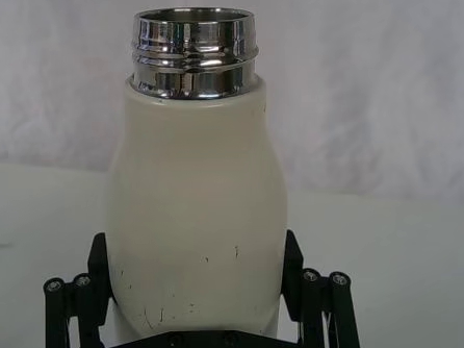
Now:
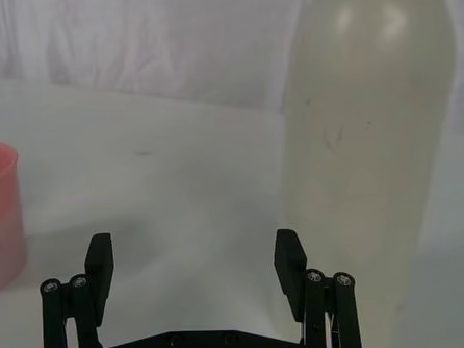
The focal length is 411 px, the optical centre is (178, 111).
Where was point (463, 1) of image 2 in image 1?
[326, 62]
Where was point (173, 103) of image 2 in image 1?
[47, 172]
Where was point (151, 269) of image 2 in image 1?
out of view
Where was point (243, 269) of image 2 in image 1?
out of view
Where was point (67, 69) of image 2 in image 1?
out of view
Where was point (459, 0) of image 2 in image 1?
[323, 61]
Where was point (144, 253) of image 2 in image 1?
out of view
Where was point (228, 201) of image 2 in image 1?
hidden
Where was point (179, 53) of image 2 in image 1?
[56, 113]
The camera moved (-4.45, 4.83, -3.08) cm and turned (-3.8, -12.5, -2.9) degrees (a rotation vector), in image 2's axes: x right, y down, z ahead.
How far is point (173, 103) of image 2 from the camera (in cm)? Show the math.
Same point in image 1: (47, 172)
Lens distortion: small
Corrected for the turn = (47, 172) rotated by (3.8, 12.5, 2.9) degrees = (139, 138)
Parallax in y = 138 - 103 = 35 px
Pixels from centre = 138 - 111 = 27 px
Depth = (focal length · move down - pixels from centre · move ahead) / parallax = (411 · 4.83 - 27 · (-3.08)) / 35 = (1985.13 - (-83.16)) / 35 = 2068.29 / 35 = 59.1 cm
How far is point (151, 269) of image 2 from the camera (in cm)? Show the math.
Same point in image 1: out of view, so can't triangulate
Estimated depth ≈ 28.5 cm
